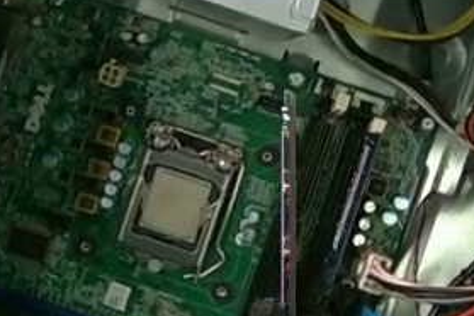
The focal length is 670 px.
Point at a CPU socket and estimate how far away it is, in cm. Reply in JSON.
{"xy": [189, 177], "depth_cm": 34.5}
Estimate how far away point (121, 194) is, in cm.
34.9
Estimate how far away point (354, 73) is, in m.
0.359
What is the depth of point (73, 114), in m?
0.350
